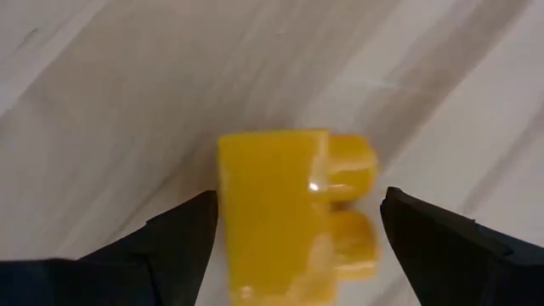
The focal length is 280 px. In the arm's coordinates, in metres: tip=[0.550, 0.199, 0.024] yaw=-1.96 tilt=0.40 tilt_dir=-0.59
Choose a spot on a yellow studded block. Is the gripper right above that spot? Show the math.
Yellow studded block: at (289, 216)
Going straight down, the gripper lands at: (299, 201)
Error right in the picture: about -0.006 m
Error up in the picture: about -0.003 m
Picture right, in the arm's axes = (cos(yaw), sin(yaw)) = (cos(-1.96), sin(-1.96)) = (-0.379, -0.925)
Picture up, in the arm's axes = (-sin(yaw), cos(yaw)) = (0.925, -0.379)
Move = error right * picture right + error up * picture up = -0.006 * (-0.379, -0.925) + (-0.003) * (0.925, -0.379) = (-0.001, 0.007) m
Target = tip + move = (0.550, 0.199) + (-0.001, 0.007) = (0.549, 0.206) m
Distance to move = sqrt((-0.001)^2 + 0.007^2) = 0.007 m
Lined up (within 0.02 m)? 0.007 < 0.02, so yes
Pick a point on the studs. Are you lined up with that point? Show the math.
Studs: at (353, 173)
Going straight down, the gripper lands at: (299, 201)
Error right in the picture: about 0.019 m
Error up in the picture: about 0.011 m
Picture right, in the arm's axes = (cos(yaw), sin(yaw)) = (cos(-1.96), sin(-1.96)) = (-0.379, -0.925)
Picture up, in the arm's axes = (-sin(yaw), cos(yaw)) = (0.925, -0.379)
Move = error right * picture right + error up * picture up = 0.019 * (-0.379, -0.925) + 0.011 * (0.925, -0.379) = (0.003, -0.022) m
Target = tip + move = (0.550, 0.199) + (0.003, -0.022) = (0.553, 0.177) m
Distance to move = sqrt(0.003^2 + (-0.022)^2) = 0.022 m
Lined up (within 0.02 m)? 0.022 >= 0.02, so no
